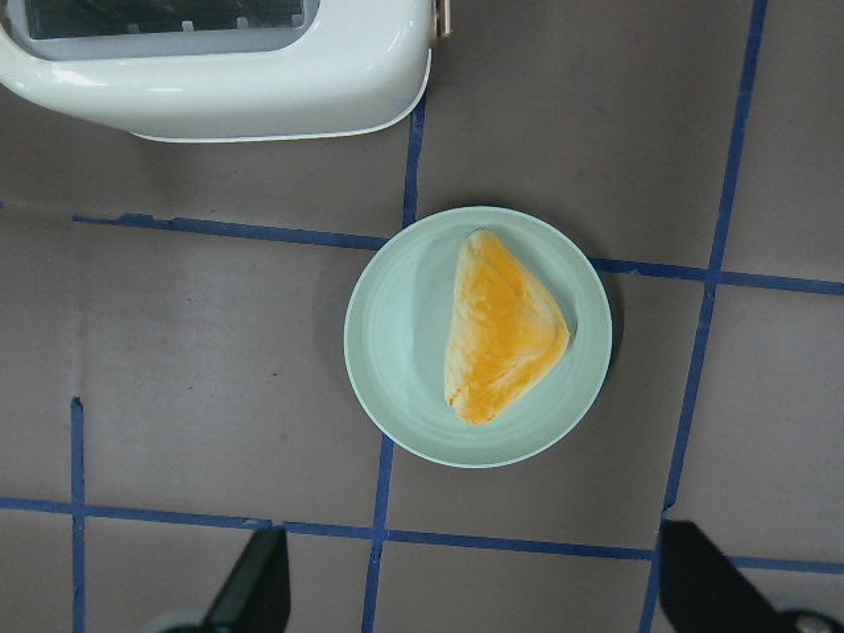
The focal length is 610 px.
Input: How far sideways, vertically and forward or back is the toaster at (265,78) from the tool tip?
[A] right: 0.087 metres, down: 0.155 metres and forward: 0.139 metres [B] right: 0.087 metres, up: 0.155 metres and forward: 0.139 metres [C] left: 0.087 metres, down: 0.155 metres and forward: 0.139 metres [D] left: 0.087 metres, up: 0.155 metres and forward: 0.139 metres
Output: [D] left: 0.087 metres, up: 0.155 metres and forward: 0.139 metres
